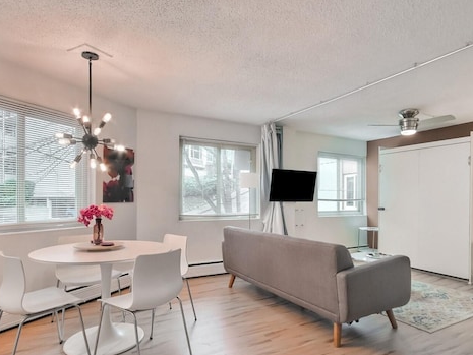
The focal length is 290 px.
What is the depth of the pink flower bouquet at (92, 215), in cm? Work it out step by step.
Opposite edges: (77, 219), (113, 209)
Physical size ≈ 32.8 cm
Apparent size = √((113 − 77)² + (219 − 209)²) = 37 px
Depth = focal length × physical size ÷ apparent size = 290 × 32.8 ÷ 37 = 257.1 cm
